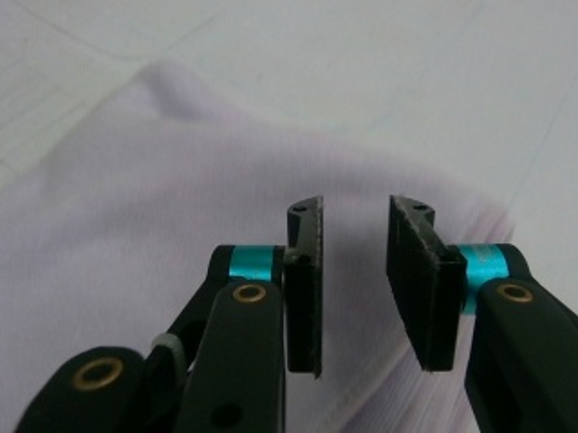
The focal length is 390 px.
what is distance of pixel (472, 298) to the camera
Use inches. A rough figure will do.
about 3 inches
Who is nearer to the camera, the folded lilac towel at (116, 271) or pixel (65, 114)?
the folded lilac towel at (116, 271)
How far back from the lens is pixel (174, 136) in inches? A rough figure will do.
about 8 inches
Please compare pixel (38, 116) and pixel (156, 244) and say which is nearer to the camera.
pixel (156, 244)
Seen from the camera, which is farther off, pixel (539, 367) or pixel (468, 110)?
pixel (468, 110)
